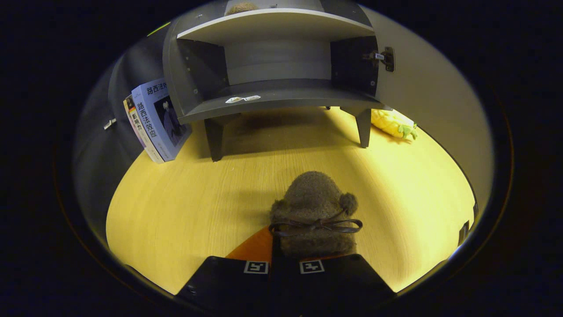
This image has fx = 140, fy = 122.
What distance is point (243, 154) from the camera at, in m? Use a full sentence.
The range from the camera to point (243, 154) is 0.292 m.

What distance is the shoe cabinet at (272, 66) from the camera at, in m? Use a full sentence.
The range from the camera to the shoe cabinet at (272, 66) is 0.360 m.

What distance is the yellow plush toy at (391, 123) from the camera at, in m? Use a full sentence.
The range from the camera to the yellow plush toy at (391, 123) is 0.305 m.

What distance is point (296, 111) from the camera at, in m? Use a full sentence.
The range from the camera to point (296, 111) is 0.448 m.

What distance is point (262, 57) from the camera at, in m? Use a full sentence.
The range from the camera to point (262, 57) is 0.332 m.

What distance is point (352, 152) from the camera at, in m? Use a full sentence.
The range from the camera to point (352, 152) is 0.281 m.

